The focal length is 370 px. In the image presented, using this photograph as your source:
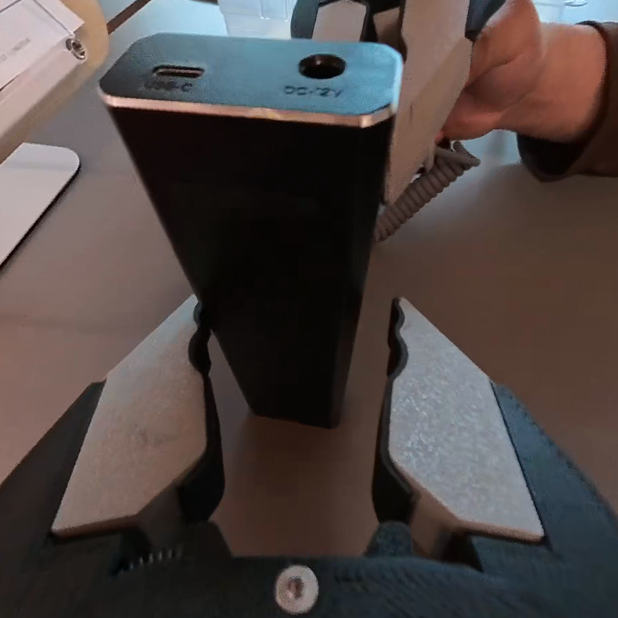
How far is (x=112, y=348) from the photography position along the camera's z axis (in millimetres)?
224

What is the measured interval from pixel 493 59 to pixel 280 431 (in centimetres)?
21.6

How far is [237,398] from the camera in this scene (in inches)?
8.05

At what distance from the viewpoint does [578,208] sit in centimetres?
28.3

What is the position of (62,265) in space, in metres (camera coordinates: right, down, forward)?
(-0.176, -0.030, 0.261)

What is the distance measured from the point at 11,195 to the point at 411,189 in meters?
0.31

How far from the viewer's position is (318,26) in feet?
0.57

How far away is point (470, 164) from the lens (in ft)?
0.65

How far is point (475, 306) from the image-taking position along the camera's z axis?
0.24 m

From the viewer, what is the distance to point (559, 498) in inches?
2.52

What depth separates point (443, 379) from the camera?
9.1 cm

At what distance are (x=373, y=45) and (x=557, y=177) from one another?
0.29 meters

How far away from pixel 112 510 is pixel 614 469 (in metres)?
0.22

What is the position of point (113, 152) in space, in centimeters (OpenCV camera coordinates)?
(-17.4, -13.6, 33.3)

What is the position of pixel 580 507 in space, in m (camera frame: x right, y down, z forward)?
(0.046, 0.034, 0.063)

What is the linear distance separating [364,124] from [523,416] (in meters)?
0.07

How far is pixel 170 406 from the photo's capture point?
0.08 meters
